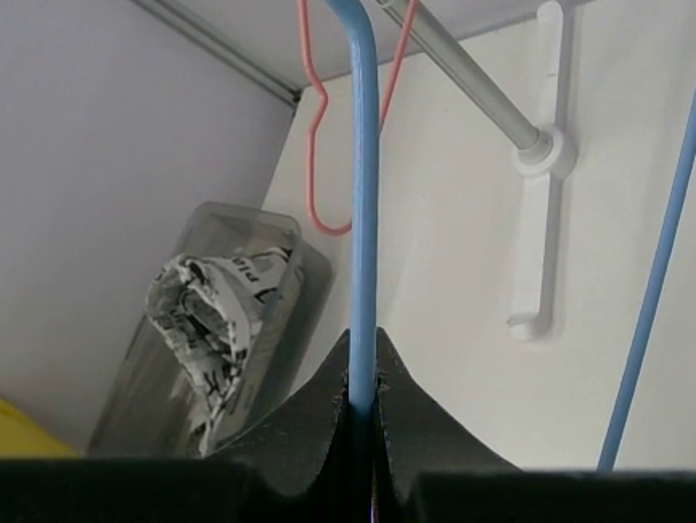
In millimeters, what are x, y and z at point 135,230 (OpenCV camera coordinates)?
(-314, -45, 946)

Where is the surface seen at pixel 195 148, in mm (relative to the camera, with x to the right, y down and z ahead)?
(-240, -178, 1001)

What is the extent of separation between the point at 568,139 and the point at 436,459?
0.56 meters

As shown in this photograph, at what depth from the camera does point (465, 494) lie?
3.3cm

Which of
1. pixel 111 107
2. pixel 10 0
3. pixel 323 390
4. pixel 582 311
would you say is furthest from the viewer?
pixel 111 107

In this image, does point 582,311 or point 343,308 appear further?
point 343,308

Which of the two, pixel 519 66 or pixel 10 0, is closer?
pixel 519 66

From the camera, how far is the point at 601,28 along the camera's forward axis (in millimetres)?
623

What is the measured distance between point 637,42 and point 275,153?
0.65 m

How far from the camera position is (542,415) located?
0.51 m

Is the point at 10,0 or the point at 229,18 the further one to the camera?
the point at 229,18

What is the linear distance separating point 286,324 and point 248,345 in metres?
0.08

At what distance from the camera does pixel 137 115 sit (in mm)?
943

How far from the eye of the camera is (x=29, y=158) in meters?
0.85

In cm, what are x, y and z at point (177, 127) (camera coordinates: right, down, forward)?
(-26.3, -20.7, 98.3)

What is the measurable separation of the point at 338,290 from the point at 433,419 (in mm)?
682

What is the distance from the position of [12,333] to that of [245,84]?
51.8 cm

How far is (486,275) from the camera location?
0.61m

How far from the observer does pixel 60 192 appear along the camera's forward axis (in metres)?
0.88

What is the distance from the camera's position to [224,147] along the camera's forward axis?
40.70 inches

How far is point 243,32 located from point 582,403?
2.463 ft

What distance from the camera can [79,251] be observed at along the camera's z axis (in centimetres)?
89.6

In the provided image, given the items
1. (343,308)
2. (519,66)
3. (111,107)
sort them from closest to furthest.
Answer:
(519,66), (343,308), (111,107)
